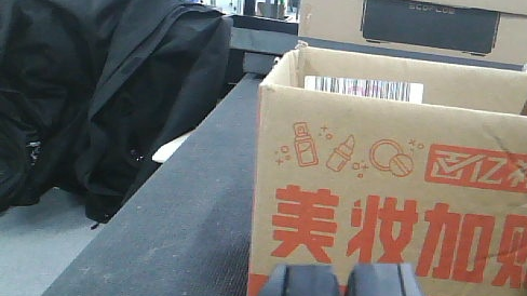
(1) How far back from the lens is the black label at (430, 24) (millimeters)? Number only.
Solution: 926
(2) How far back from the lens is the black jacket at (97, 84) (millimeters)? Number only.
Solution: 1061
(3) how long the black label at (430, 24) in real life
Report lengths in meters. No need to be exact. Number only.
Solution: 0.23
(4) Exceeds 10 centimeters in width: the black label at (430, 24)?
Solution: no
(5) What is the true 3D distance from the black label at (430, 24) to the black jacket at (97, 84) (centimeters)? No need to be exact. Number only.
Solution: 65
